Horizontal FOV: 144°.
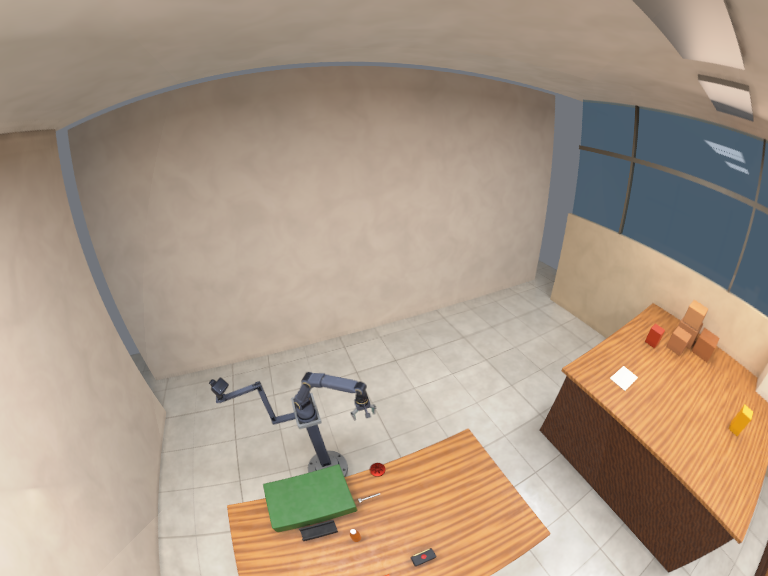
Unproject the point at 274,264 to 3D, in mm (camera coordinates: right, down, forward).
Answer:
(-1226, -263, 3278)

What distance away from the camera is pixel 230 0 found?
2.317 feet

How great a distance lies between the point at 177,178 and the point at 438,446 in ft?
10.689

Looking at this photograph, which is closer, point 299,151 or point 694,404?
point 694,404

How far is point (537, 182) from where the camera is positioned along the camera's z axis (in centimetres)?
423.6

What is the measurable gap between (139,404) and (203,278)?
1.560m

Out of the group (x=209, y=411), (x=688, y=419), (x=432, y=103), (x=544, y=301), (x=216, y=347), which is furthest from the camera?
(x=544, y=301)

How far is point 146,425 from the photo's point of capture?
2.239 m

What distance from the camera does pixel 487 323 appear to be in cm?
419.1

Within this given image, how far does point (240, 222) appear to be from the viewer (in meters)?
2.916

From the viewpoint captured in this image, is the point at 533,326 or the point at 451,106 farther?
the point at 533,326

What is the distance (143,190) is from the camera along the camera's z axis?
231.3cm

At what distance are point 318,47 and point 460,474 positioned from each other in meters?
2.905

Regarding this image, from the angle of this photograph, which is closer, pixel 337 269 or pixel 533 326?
pixel 337 269

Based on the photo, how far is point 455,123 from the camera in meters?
3.310

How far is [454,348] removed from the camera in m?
3.777

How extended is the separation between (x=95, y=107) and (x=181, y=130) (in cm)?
98.2

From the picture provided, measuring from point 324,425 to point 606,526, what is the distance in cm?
286.6

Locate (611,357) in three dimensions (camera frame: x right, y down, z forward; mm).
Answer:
(2040, 623, 2173)

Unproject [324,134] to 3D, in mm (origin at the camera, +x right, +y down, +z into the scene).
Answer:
(-612, -1579, 2843)

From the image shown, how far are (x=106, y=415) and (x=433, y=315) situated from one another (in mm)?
4168

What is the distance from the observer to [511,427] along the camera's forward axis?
2.660 metres

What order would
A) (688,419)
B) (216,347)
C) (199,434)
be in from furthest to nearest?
(216,347) > (199,434) > (688,419)
